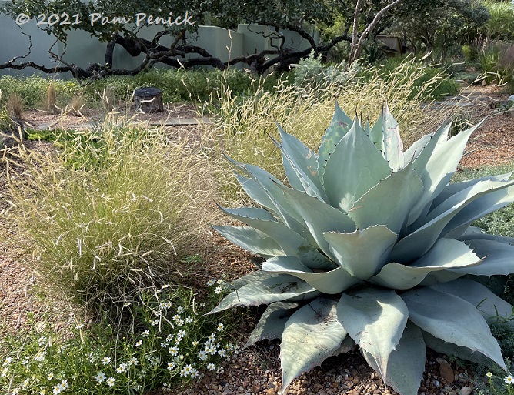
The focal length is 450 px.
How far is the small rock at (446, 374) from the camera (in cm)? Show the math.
Opposite edges: (441, 363), (452, 382)
Physical size ≈ 8.7 cm
Size in the image = √((452 - 441)² + (382 - 363)²) = 22 px
Distance from the camera = focal length · physical size / size in the image = 450 · 8.7 / 22 = 178.0 cm
